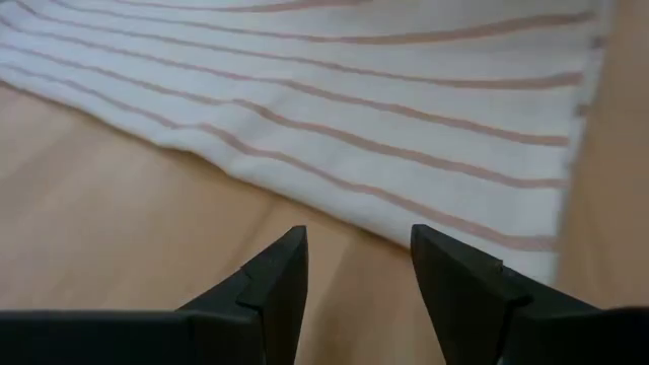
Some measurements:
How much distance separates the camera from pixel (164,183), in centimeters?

18 cm

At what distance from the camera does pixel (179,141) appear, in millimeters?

204 mm

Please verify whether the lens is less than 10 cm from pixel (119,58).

No

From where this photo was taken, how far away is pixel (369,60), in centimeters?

24 cm

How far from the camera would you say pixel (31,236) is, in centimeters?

17 cm

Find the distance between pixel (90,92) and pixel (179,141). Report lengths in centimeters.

13 cm

